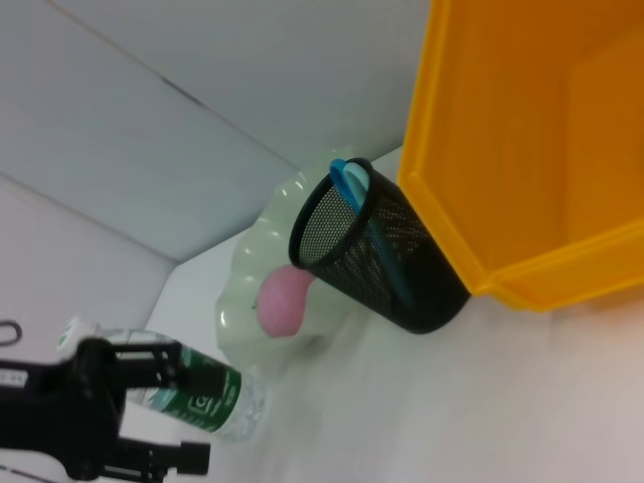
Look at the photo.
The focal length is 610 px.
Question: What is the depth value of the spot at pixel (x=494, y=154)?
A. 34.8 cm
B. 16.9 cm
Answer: A

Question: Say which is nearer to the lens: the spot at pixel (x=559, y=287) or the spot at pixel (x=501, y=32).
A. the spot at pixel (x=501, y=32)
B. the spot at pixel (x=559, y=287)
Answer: B

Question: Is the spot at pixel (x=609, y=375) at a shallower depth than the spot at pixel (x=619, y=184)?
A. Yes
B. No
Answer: A

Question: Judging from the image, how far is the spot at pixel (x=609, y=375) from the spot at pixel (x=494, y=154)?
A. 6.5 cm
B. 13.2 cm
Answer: B

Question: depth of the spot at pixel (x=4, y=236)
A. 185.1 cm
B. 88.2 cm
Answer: B

